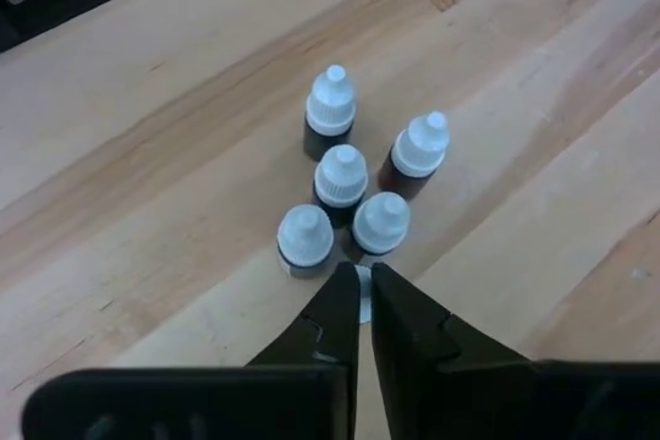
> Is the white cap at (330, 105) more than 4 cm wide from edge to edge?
No
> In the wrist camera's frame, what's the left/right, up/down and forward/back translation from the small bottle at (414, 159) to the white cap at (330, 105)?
Left: 2.8 cm, then up: 1.8 cm, then back: 0.1 cm
